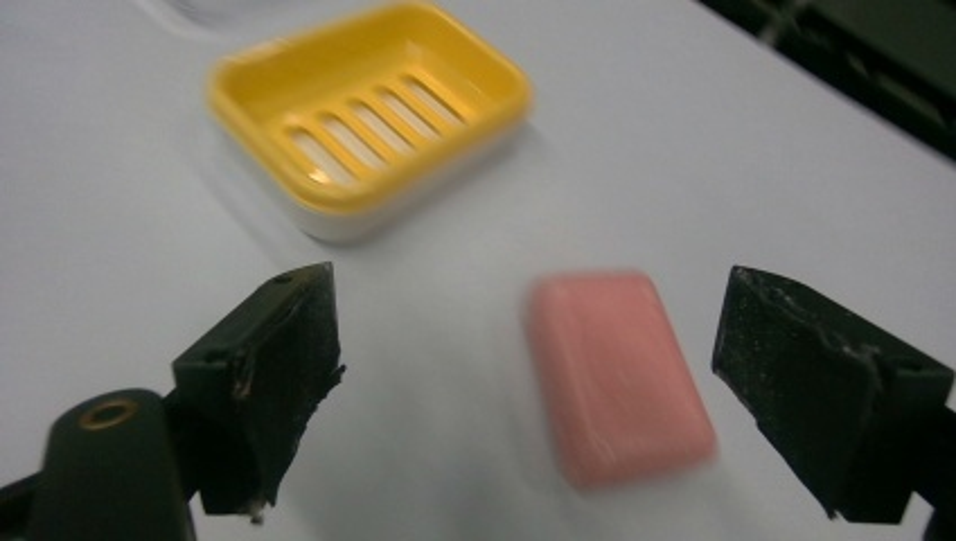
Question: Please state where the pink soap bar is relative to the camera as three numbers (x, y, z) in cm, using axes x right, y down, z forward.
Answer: (5.2, 5.4, 16.5)

